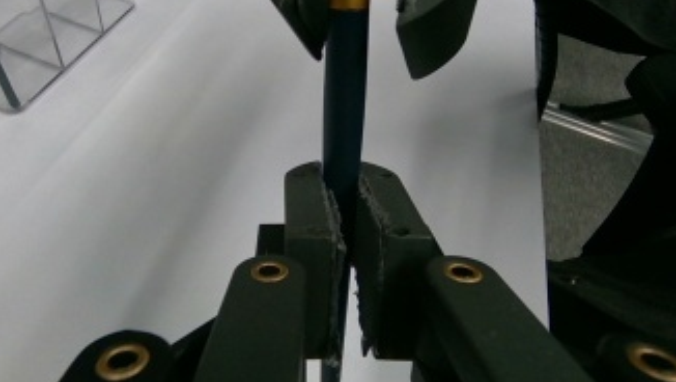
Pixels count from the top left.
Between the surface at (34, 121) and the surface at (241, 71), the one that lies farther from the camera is the surface at (241, 71).
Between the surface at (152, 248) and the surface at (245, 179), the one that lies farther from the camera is the surface at (245, 179).
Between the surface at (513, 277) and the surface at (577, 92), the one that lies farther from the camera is the surface at (577, 92).
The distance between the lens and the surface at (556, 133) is 1416mm.
